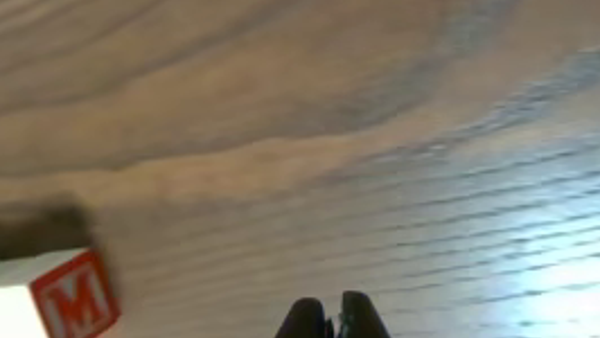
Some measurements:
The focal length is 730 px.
The distance from the camera to the spot at <154, 176> is 24.3 cm.
The distance from the camera to the spot at <28, 118> is 26.9 cm.
The distance from the camera to the spot at <576, 269> is 17.4 cm.
The distance from the camera to the spot at <504, 276> is 18.5 cm.
The distance from the camera to the spot at <168, 156> is 23.6 cm.
The distance from the camera to the spot at <416, 32> is 17.4 cm.
The z-distance from the camera to the spot at <377, 57> is 18.2 cm.
The distance of the spot at <154, 176> from the spot at <504, 276> is about 11.7 cm.
